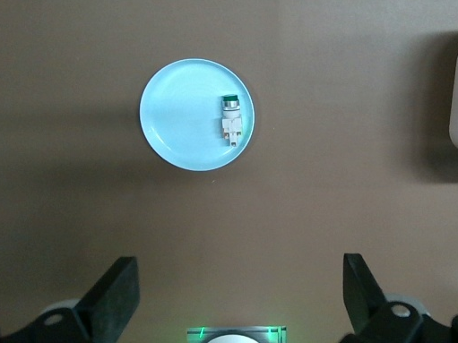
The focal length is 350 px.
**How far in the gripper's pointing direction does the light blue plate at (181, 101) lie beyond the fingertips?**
41.1 cm

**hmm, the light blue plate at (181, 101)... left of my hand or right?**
left

